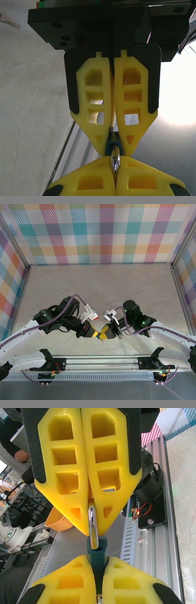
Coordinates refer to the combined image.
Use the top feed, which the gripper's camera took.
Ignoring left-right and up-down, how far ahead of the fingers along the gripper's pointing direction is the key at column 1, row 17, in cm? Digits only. 28
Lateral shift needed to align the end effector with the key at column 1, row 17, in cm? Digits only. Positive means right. -21
